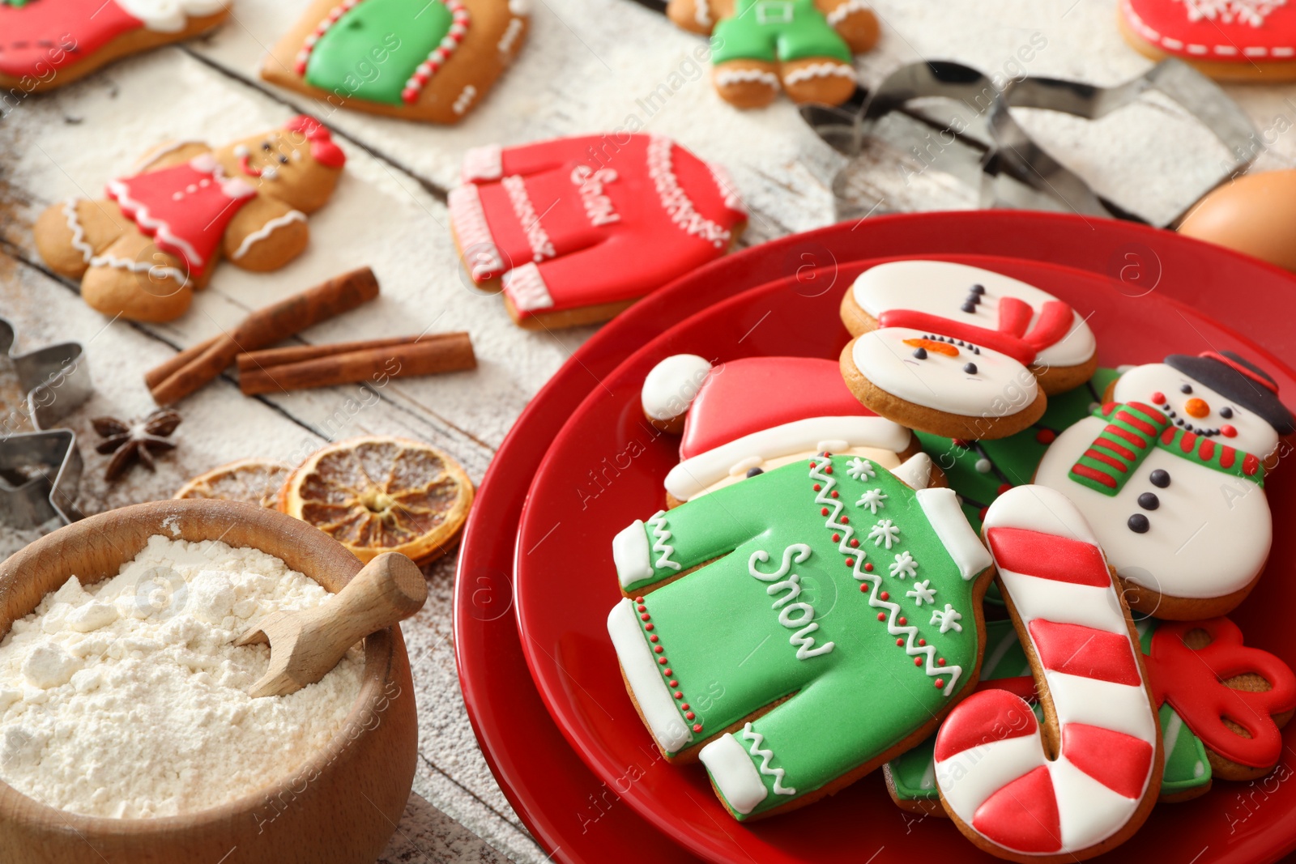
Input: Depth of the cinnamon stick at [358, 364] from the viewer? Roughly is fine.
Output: 50 cm.
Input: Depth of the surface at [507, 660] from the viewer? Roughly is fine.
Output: 40 cm.
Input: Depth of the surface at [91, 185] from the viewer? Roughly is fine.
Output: 54 cm.
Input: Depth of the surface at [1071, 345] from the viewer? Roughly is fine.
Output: 42 cm.
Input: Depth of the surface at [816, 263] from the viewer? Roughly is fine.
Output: 46 cm.
